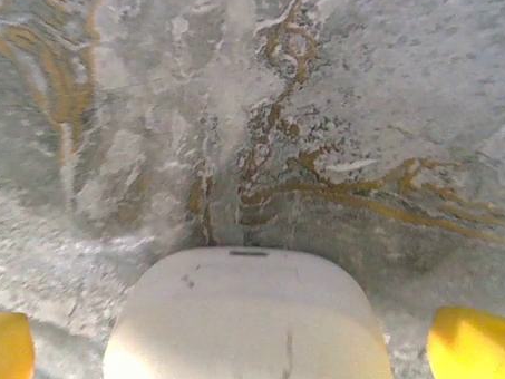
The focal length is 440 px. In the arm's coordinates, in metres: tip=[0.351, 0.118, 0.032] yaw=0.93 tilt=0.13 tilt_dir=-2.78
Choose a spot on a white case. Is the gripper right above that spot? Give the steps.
White case: pixel (248, 339)
Where the gripper would land: (231, 331)
Offset right in the image ≈ 0.004 m
Offset up in the image ≈ 0.006 m
Image right, in the arm's axes = (cos(yaw), sin(yaw)) = (cos(0.93), sin(0.93)) = (0.598, 0.802)
Image up, in the arm's axes = (-sin(yaw), cos(yaw)) = (-0.802, 0.598)
Move = offset right × image right + offset up × image up = 0.004 × (0.598, 0.802) + 0.006 × (-0.802, 0.598) = (-0.002, 0.007) m
Target = tip + move = (0.351, 0.118) + (-0.002, 0.007) = (0.349, 0.125) m
Distance to move = √((-0.002)² + 0.007²) = 0.007 m
Lined up (within 0.02 m)? 0.007 < 0.02, so yes
